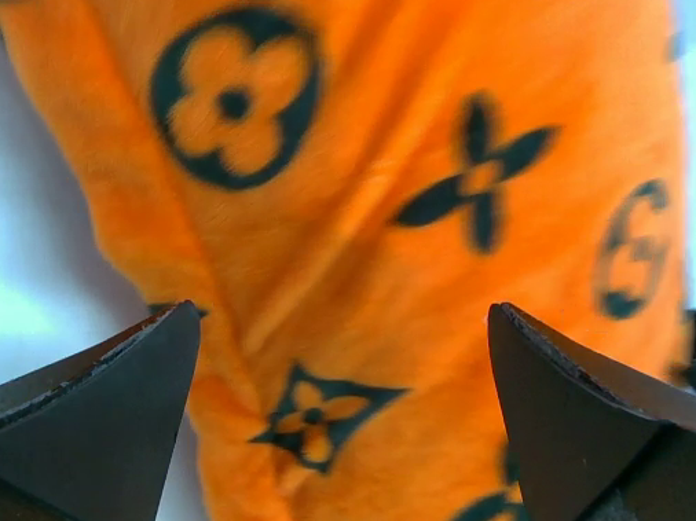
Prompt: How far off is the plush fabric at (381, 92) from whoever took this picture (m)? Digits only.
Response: 0.166

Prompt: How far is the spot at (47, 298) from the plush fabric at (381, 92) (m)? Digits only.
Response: 0.174

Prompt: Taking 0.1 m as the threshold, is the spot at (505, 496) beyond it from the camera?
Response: Yes

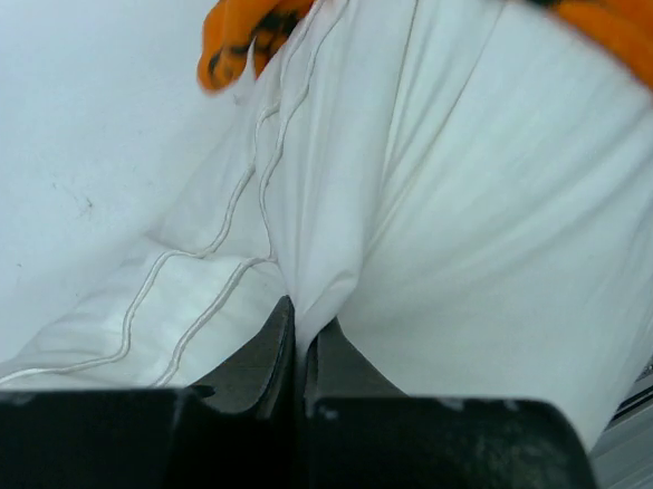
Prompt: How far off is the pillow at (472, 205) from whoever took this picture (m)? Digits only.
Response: 0.167

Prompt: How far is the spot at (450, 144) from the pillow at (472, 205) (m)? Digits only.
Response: 0.025

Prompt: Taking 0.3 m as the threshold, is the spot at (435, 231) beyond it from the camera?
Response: No

